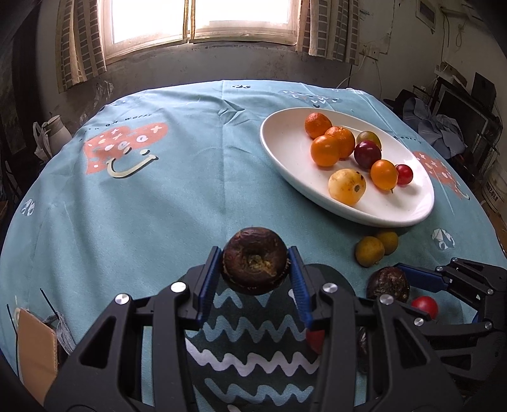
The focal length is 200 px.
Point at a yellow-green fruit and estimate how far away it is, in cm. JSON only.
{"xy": [370, 251], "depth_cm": 13.8}
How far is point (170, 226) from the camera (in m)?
0.161
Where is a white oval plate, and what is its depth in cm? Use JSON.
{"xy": [285, 140], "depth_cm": 25.8}
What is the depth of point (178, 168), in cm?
21.2
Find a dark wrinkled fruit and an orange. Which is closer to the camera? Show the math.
Dark wrinkled fruit: pixel (256, 262), depth ≈ 10.6 cm
Orange: pixel (317, 123), depth ≈ 25.6 cm
Compare the depths: 10.6 < 25.6
Closer: dark wrinkled fruit
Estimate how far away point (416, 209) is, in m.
0.173
